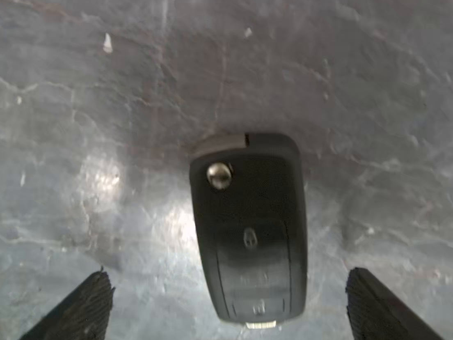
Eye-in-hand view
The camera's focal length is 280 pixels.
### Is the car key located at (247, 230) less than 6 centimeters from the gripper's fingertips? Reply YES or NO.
YES

